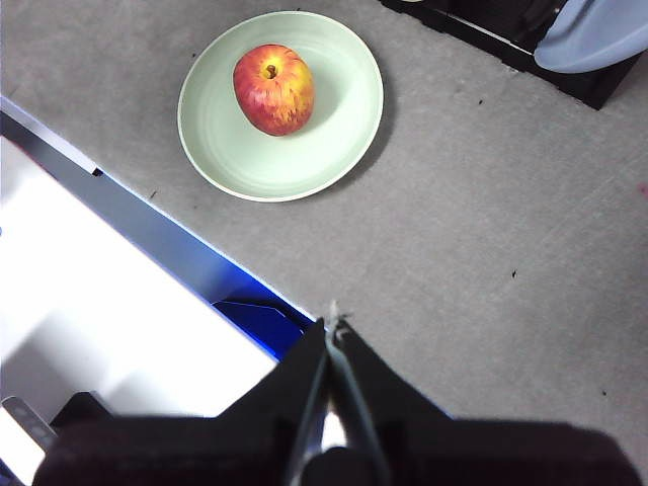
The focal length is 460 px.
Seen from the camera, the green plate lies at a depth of 17 in.
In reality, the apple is 3 in wide.
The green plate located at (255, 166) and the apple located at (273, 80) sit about 3 in from each other.
